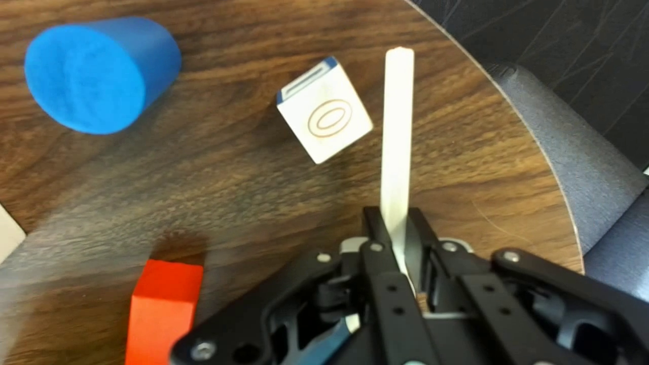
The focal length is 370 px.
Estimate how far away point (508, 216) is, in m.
0.227
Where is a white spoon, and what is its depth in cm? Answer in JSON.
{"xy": [396, 126], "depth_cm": 15.2}
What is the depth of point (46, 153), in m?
0.168
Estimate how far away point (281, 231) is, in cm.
20.7
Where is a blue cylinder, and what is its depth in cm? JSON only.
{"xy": [91, 75], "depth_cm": 10.3}
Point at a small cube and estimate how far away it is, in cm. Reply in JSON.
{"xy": [327, 114], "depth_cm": 15.1}
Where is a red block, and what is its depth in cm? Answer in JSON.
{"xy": [165, 315], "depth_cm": 18.0}
